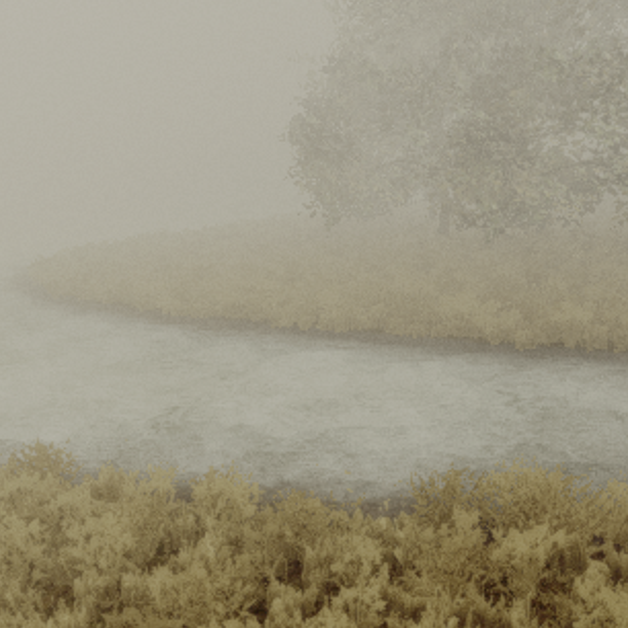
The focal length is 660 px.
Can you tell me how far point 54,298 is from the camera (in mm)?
19038

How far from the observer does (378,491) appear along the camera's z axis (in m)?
7.10

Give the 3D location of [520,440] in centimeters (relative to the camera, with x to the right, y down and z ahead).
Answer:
(255, 164, 854)

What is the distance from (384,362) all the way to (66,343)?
706 centimetres

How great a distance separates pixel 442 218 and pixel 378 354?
14614 mm

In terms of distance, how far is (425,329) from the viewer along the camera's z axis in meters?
13.5

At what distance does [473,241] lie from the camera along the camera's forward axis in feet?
80.1

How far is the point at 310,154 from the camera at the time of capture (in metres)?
21.9

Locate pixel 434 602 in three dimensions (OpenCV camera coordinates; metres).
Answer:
(0.83, 2.04, 4.55)

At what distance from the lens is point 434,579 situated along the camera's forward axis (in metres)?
4.82

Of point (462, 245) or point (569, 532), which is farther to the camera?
point (462, 245)

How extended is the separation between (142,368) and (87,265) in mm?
11897

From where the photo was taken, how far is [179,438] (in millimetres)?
8705

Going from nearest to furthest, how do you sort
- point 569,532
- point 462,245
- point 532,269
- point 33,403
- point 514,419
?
point 569,532 → point 514,419 → point 33,403 → point 532,269 → point 462,245

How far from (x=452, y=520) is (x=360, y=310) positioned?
28.6 ft

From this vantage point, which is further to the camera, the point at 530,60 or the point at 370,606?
the point at 530,60

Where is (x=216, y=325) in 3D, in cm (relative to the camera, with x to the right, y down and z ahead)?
(-230, 32, 1504)

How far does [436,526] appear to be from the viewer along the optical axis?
5870 millimetres

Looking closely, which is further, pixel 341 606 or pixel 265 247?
pixel 265 247

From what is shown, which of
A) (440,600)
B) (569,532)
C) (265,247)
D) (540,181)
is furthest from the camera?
(265,247)

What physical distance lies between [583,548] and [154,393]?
728 centimetres

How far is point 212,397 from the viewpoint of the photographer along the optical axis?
34.5 feet

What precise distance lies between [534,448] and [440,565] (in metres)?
3.90
